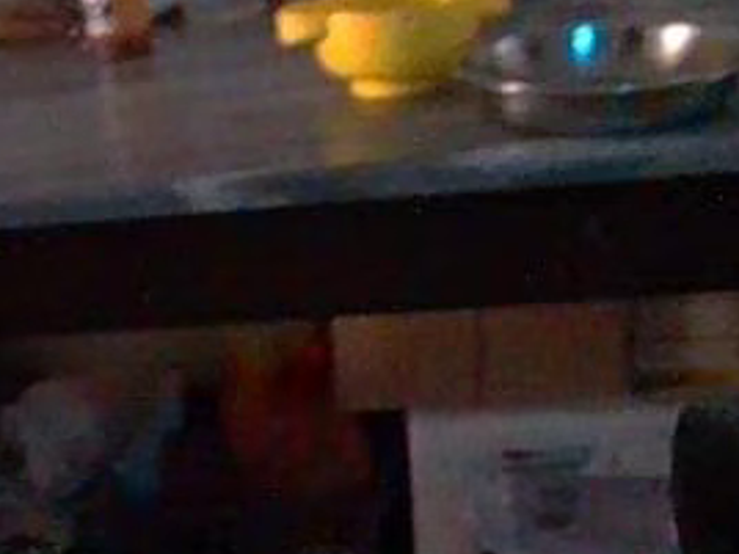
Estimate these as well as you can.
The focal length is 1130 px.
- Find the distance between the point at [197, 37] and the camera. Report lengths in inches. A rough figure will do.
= 36
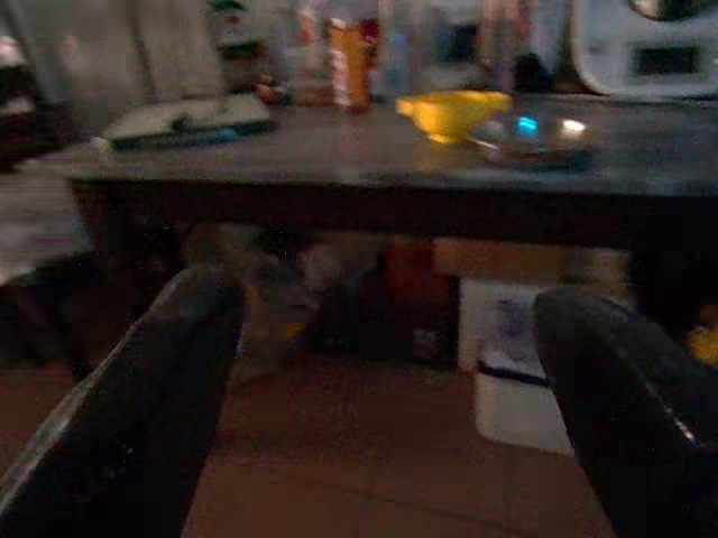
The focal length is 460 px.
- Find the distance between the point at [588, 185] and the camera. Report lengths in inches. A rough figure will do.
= 18
